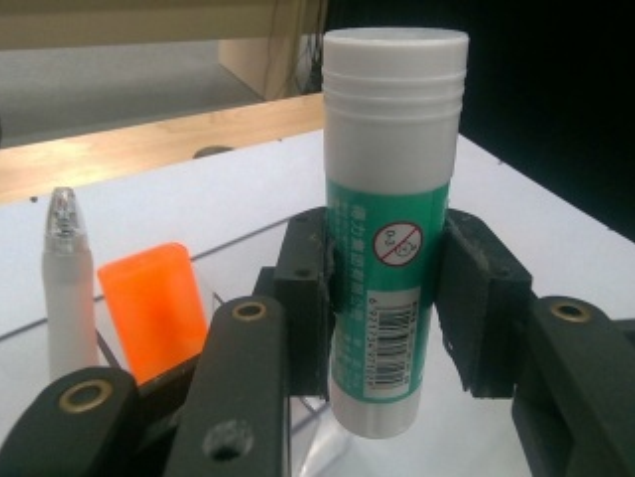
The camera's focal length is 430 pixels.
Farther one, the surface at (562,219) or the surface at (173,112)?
The surface at (173,112)
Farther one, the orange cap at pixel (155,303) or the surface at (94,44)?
The surface at (94,44)
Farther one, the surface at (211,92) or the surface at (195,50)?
The surface at (195,50)
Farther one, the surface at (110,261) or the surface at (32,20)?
The surface at (32,20)
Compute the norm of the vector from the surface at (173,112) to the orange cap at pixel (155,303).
Approx. 1.78m
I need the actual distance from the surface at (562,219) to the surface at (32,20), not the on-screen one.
Approx. 1.40m
